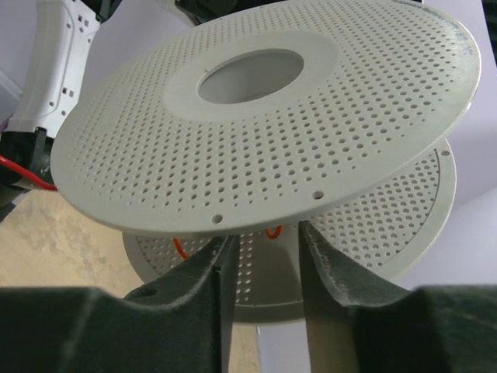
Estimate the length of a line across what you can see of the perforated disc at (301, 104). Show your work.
Actual size: about 17.4 cm
Opposite edges: (57, 186), (475, 47)
Size in the image = sqrt((475 - 57)^2 + (186 - 47)^2) = 441 px
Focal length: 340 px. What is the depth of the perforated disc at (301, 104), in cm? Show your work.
Depth = focal length * actual size / size in the image = 340 * 17.4 / 441 = 13.4 cm
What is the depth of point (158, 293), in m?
0.073
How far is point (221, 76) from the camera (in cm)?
17.9
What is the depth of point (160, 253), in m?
0.167
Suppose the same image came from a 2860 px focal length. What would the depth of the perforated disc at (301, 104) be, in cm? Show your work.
Depth = focal length * actual size / size in the image = 2860 * 17.4 / 441 = 112.8 cm
